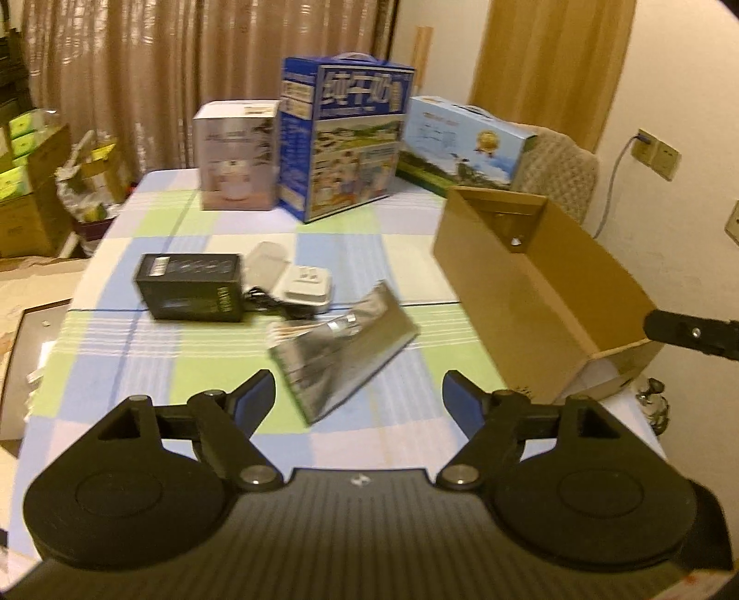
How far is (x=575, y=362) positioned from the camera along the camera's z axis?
0.273 meters

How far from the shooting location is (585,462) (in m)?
0.055

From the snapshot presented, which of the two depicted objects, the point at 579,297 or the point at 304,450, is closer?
the point at 304,450

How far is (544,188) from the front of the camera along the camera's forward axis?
2.809 feet

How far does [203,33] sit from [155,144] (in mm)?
597

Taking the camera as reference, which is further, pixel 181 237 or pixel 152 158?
pixel 152 158

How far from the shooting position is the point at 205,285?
354 millimetres

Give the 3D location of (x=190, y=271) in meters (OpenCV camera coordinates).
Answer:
(-0.190, -0.023, 0.354)

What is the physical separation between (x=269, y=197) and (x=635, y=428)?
707mm

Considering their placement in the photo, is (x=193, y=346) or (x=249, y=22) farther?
(x=249, y=22)

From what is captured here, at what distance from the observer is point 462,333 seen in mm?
451

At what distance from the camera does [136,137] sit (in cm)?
128.0

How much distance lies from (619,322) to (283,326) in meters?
0.481

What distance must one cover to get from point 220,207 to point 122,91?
1274 millimetres

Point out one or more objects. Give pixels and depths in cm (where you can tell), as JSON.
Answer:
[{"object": "open cardboard box", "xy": [545, 296]}, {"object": "white plug adapter", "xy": [305, 286], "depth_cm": 43.5}, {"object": "black box", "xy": [192, 286], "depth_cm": 35.3}, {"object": "silver foil packet", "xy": [342, 351], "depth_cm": 33.7}, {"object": "white carton", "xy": [236, 157], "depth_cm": 52.5}]

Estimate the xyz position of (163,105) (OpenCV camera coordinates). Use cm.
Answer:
(-92.4, -88.1, 124.9)

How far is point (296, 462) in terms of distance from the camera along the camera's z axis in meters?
0.291

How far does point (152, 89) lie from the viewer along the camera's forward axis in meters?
1.167
